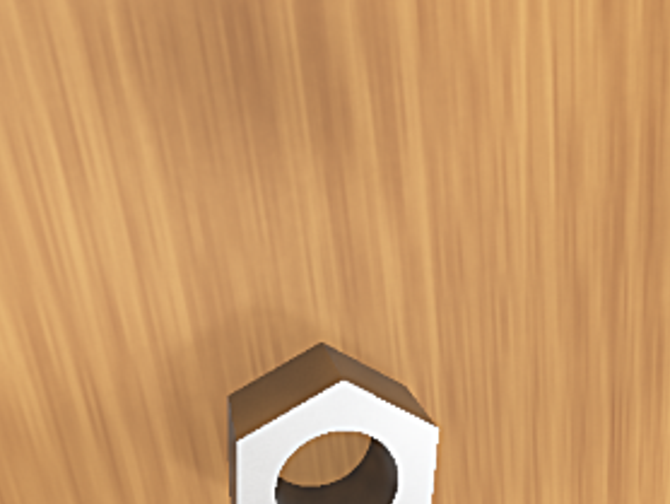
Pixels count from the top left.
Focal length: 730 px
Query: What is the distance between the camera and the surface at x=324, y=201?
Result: I'd say 143 mm.
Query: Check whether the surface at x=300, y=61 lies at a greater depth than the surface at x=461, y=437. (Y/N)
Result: N
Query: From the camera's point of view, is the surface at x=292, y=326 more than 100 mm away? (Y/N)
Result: Y
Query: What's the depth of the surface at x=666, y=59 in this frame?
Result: It's about 152 mm away.
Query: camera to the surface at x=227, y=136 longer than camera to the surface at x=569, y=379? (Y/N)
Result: N
